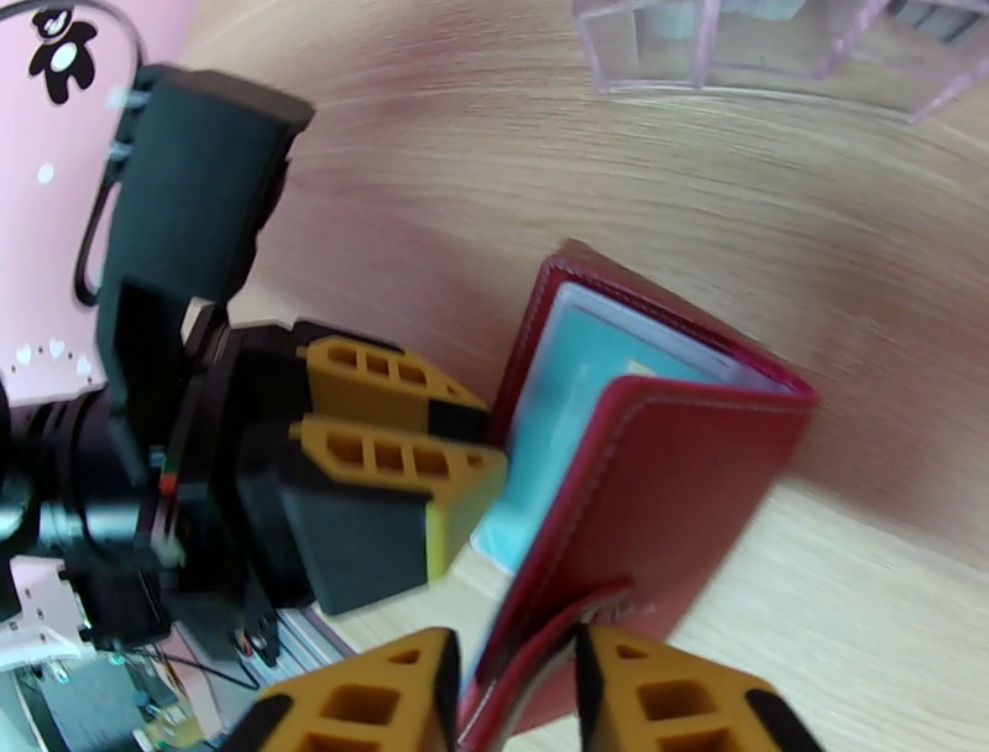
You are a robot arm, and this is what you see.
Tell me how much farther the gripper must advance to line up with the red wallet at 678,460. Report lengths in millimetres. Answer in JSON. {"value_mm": 14}
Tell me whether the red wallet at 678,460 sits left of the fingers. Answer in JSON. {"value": false}
